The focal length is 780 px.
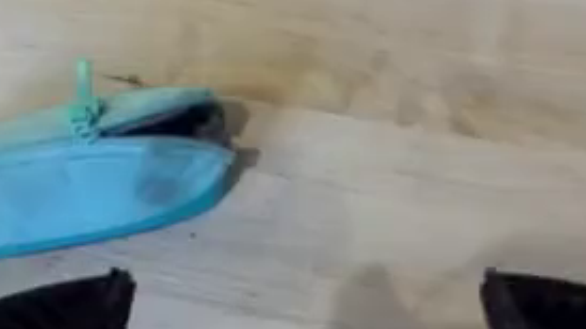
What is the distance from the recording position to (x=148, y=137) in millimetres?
423

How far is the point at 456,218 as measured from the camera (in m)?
0.483

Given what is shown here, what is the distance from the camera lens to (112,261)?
1.679 ft

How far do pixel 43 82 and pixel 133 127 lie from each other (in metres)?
0.144

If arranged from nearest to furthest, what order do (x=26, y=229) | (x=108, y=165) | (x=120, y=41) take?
(x=108, y=165) → (x=26, y=229) → (x=120, y=41)

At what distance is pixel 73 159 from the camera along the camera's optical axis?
42.3 cm

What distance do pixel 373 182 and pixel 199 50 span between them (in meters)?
0.145

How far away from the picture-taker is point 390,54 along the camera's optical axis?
50.7 cm

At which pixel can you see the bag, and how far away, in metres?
(45, 191), 0.445 metres

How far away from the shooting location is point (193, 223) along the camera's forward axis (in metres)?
0.509

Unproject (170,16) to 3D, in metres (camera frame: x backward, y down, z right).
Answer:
(-0.534, -0.099, -0.082)

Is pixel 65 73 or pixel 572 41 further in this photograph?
pixel 65 73

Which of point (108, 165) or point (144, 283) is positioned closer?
point (108, 165)

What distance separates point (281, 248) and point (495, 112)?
0.159 meters

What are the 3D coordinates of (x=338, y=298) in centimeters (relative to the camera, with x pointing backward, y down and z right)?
(-48.6, 8.4, 2.9)

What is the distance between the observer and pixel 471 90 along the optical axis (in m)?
0.495

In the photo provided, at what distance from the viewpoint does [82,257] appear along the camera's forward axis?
1.693 ft

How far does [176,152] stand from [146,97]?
44 mm
